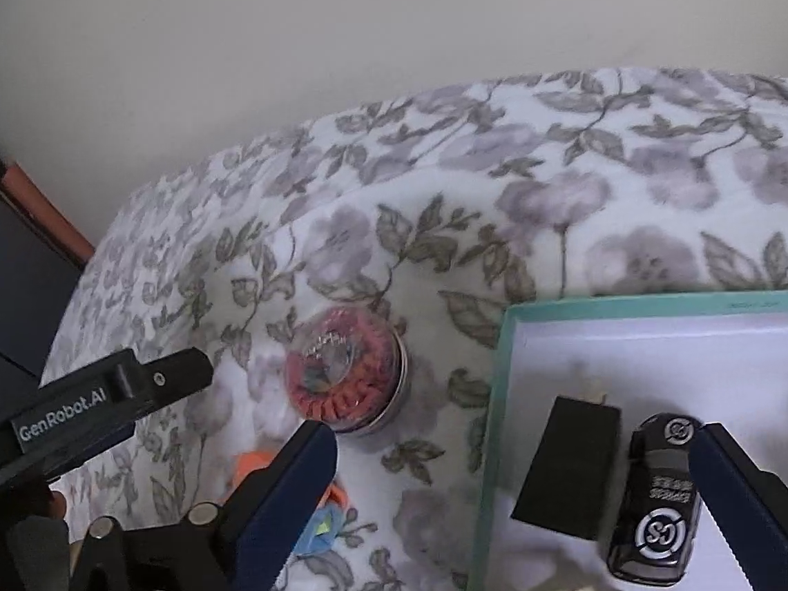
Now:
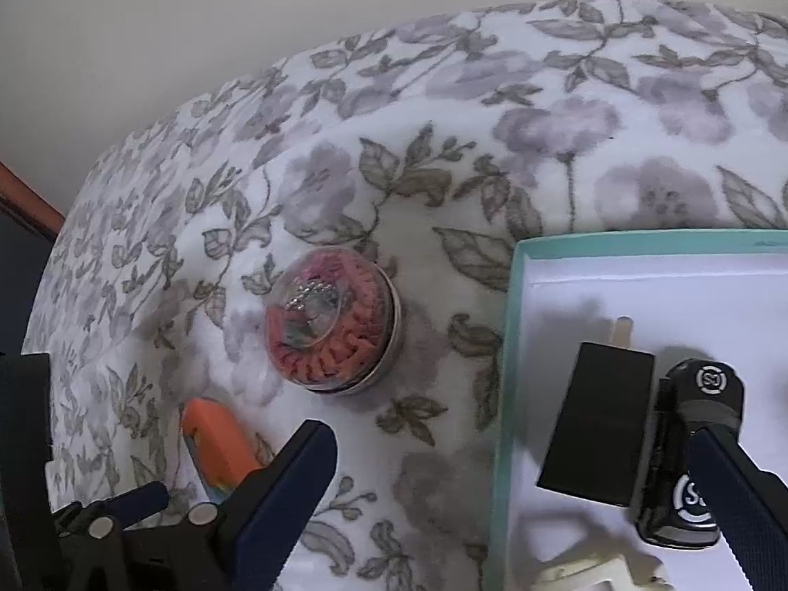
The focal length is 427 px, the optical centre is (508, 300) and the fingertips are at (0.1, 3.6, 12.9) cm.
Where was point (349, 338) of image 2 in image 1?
[359, 385]
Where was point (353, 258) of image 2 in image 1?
[367, 315]
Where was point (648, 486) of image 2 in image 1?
[617, 525]
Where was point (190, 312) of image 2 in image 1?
[217, 352]
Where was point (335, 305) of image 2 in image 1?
[349, 356]
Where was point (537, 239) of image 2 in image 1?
[527, 304]
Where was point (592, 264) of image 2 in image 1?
[577, 326]
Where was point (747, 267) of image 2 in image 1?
[725, 327]
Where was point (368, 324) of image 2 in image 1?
[377, 374]
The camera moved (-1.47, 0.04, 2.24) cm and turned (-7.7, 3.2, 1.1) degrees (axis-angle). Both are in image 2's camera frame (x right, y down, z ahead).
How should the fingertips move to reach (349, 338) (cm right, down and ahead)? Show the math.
Match in image 1: (359, 385)
Lens distortion: small
Without the rotation = (359, 385) rotated by (7.7, -3.2, -1.1) degrees = (336, 331)
Disparity in x = 336 − 349 = -13 px
Pixels from centre = 336 − 508 = -172 px
Depth = (focal length × move right − pixels from centre × move ahead) / disparity = (427 × (-1.47) − (-172) × 2.24) / (-13) = (-627.69 − (-385.28)) / (-13) = -242.41 / (-13) = 18.6 cm
Right of the camera ≈ -7.4 cm
Down from the camera ≈ 1.8 cm
Offset = (right, down, depth) − fingertips = (-7.4, 1.8, 18.6) − (0.1, 3.6, 12.9) = (-7.5, -1.8, 5.7) cm
Is that point where the fingertips would close? no
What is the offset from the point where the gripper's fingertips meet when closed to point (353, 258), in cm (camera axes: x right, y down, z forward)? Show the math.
Match in image 1: (367, 315)
Lens distortion: too large to triangulate
Depth ≈ 19.4 cm
Right of the camera ≈ -7.4 cm
Down from the camera ≈ -2.0 cm
Offset = (right, down, depth) − fingertips = (-7.4, -2.0, 19.4) − (0.1, 3.6, 12.9) = (-7.5, -5.6, 6.5) cm
Is that point where the fingertips would close? no
